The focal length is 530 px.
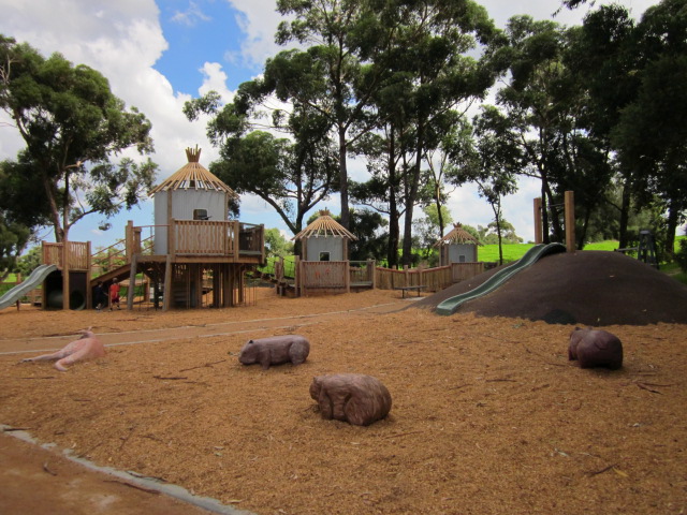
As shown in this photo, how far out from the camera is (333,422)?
5645mm

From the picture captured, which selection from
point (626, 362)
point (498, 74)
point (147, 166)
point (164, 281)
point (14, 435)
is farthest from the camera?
point (147, 166)

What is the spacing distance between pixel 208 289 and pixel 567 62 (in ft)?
60.1

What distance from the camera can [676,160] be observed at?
1061 cm

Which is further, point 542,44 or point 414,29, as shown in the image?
point 414,29

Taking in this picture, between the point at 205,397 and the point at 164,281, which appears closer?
the point at 205,397

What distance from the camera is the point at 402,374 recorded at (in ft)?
24.6

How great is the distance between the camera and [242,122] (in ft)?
120

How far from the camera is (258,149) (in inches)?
1417

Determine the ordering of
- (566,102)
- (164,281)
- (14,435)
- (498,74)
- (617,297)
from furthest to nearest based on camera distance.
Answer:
(498,74), (566,102), (164,281), (617,297), (14,435)

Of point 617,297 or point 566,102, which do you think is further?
point 566,102

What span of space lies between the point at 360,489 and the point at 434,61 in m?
32.7

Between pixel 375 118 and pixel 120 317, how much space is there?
946 inches

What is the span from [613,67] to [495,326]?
571cm

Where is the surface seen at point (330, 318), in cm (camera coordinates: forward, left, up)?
(1559, 40, -179)

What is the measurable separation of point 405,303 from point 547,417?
49.1ft

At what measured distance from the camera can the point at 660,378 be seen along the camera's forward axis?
678cm

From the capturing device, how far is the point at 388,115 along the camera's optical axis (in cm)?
3425

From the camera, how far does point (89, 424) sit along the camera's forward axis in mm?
5930

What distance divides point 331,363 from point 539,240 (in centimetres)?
1082

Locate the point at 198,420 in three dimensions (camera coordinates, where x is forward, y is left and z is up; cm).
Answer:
(592, 163, -183)

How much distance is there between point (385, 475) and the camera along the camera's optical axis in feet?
14.4

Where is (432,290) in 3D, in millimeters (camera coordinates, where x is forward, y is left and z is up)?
(28344, -4761, -1760)
